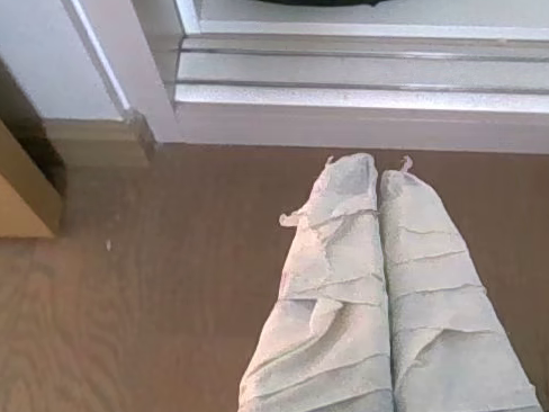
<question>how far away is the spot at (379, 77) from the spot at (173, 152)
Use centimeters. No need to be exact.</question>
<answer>25</answer>
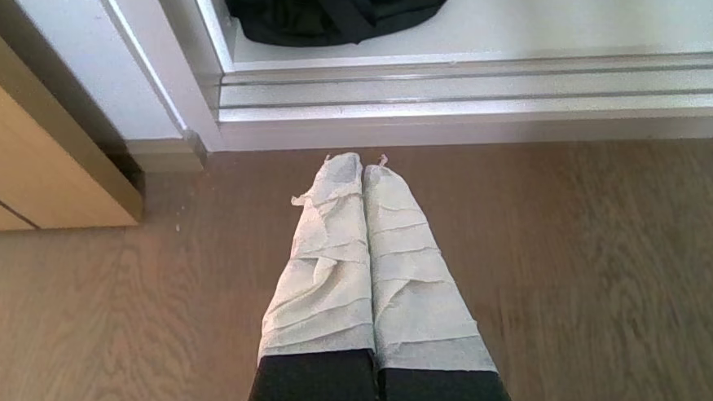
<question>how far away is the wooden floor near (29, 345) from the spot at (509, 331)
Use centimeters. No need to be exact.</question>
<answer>66</answer>
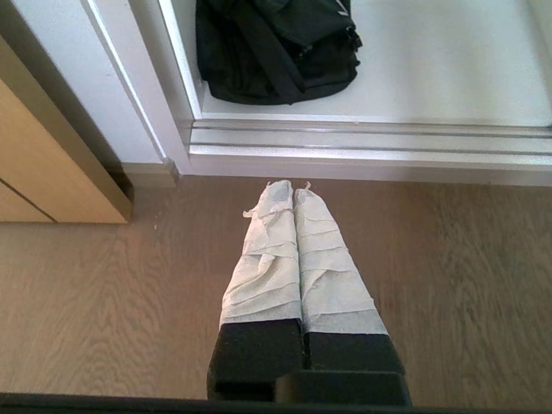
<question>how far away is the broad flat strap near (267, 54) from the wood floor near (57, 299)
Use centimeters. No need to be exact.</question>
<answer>63</answer>
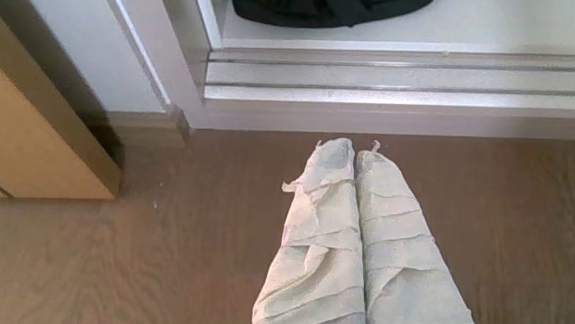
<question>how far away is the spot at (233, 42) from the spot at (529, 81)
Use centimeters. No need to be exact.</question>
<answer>43</answer>
